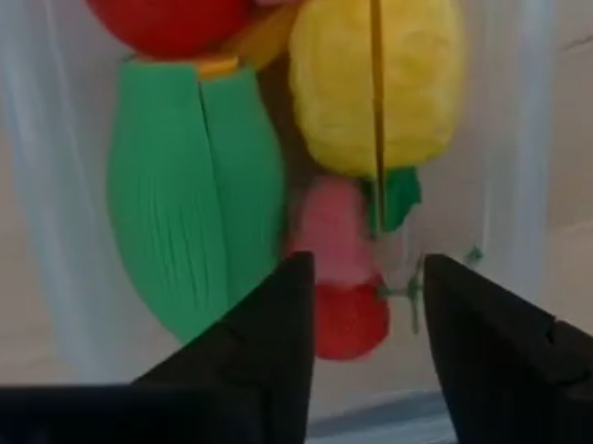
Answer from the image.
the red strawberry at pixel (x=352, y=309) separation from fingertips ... 5.1 centimetres.
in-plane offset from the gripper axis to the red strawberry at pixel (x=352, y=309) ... 0.1 centimetres to the left, then 3.2 centimetres down.
